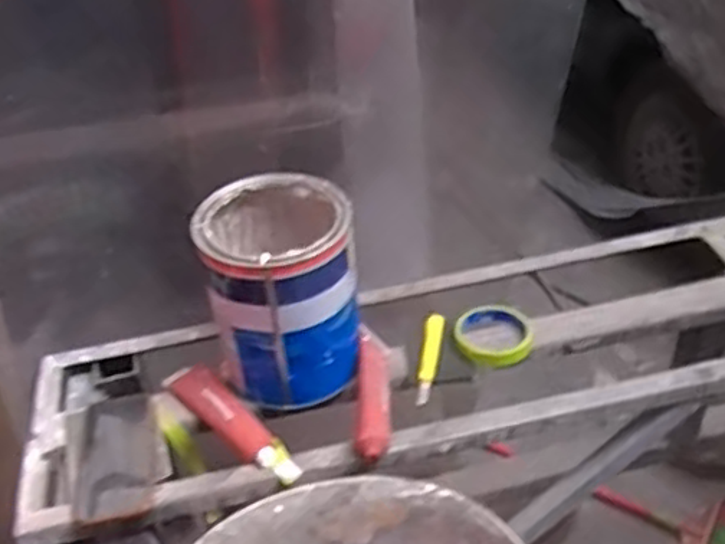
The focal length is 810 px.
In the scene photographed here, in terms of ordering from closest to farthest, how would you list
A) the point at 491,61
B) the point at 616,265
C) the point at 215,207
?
the point at 215,207 < the point at 491,61 < the point at 616,265

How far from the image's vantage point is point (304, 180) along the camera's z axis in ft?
3.019

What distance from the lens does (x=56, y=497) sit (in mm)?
865

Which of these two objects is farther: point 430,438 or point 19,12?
point 19,12

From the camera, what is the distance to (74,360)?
1.032 meters

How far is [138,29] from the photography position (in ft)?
3.366

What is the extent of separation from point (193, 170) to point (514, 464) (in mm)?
1023

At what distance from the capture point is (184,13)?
1.001 m

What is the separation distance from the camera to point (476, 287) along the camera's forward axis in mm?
1095

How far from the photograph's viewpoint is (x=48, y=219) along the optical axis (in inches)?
73.87

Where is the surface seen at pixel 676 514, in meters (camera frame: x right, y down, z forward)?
(0.662, 0.510, 1.723)

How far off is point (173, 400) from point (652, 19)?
1.915 metres

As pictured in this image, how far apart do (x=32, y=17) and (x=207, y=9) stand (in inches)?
9.52

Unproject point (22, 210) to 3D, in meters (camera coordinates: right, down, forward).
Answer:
(-0.775, -0.139, 1.834)

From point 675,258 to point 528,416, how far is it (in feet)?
1.290

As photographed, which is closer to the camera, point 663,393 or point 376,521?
point 376,521

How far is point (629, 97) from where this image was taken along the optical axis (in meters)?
2.559

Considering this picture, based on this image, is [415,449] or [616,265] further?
[616,265]

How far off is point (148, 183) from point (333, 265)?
3.923 feet

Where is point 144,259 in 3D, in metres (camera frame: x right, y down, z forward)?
(-0.345, -0.019, 1.278)

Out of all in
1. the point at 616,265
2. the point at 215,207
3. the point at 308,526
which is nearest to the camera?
the point at 308,526

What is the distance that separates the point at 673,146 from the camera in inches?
95.46

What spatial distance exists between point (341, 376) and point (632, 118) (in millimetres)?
1961
